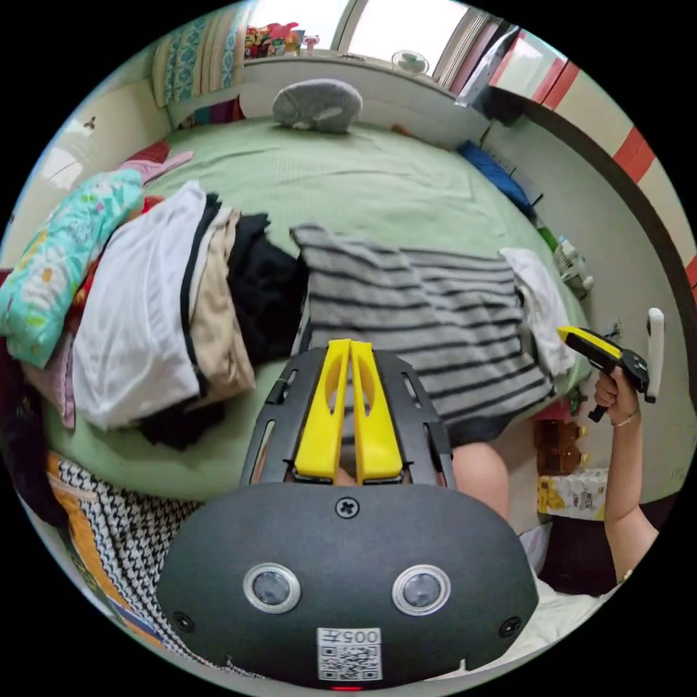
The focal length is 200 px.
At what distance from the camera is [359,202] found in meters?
0.40

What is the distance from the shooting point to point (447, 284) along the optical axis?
0.37m

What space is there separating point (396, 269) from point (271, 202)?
0.999ft

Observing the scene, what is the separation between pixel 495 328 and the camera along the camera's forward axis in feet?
1.17

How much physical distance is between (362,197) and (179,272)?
0.43 m

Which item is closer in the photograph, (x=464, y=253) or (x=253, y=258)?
(x=253, y=258)

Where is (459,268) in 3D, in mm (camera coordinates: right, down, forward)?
(243, -189, 395)

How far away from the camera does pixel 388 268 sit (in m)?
0.32

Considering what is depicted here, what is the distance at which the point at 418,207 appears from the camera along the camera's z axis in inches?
17.43

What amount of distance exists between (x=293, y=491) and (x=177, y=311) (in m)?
0.21

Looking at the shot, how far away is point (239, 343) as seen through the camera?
21.9 cm

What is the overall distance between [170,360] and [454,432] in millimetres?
390

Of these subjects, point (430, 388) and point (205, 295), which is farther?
point (430, 388)

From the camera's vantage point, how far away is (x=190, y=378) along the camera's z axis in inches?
6.51

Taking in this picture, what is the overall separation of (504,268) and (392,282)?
34.9 cm

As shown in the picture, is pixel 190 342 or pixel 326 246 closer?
pixel 190 342

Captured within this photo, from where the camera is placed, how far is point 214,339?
0.620ft

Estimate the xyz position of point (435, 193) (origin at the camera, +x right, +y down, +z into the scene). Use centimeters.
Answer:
(27.4, -51.5, 50.4)

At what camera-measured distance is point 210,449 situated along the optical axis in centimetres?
22.2

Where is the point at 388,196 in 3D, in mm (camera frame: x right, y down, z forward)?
(100, -410, 435)

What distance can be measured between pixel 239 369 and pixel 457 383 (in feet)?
1.06

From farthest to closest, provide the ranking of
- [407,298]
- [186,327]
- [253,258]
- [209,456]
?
[407,298] > [253,258] > [209,456] > [186,327]

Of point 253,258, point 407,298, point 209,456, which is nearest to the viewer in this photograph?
point 209,456
